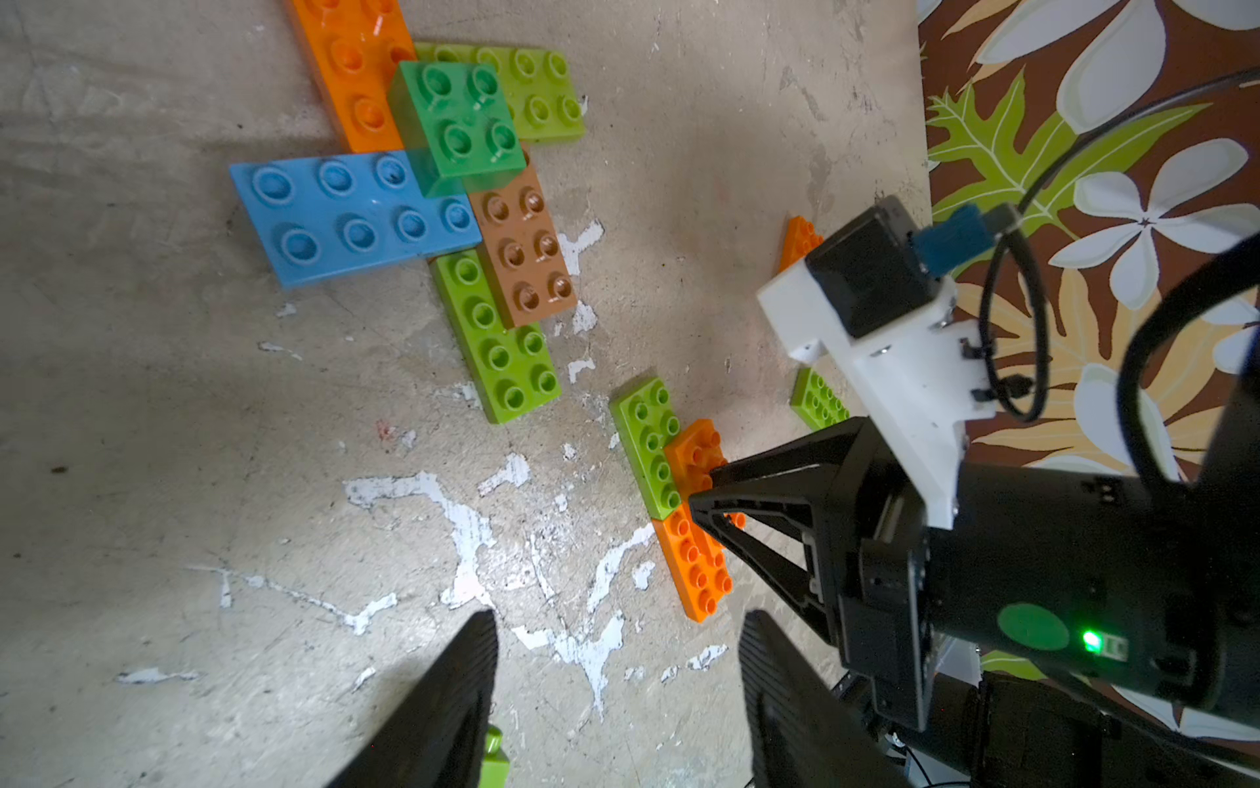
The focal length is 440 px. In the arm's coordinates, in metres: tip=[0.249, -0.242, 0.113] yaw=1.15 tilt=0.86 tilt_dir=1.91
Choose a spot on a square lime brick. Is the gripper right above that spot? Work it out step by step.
Square lime brick: at (505, 354)
Going straight down, the gripper lands at: (459, 543)
Gap right in the picture ≈ 0.011 m
Gap up in the picture ≈ 0.069 m
Picture right, in the arm's axes = (cos(yaw), sin(yaw)) = (cos(1.15), sin(1.15)) = (0.408, 0.913)
Picture up, in the arm's axes = (-sin(yaw), cos(yaw)) = (-0.913, 0.408)
Move = gap right × picture right + gap up × picture up = 0.011 × (0.408, 0.913) + 0.069 × (-0.913, 0.408) = (-0.059, 0.038) m
Goal = tip + move = (0.249, -0.242) + (-0.059, 0.038) = (0.190, -0.204) m
Distance to move = √((-0.059)² + 0.038²) = 0.070 m
Lined up (within 0.02 m)? 0.070 ≥ 0.02, so no
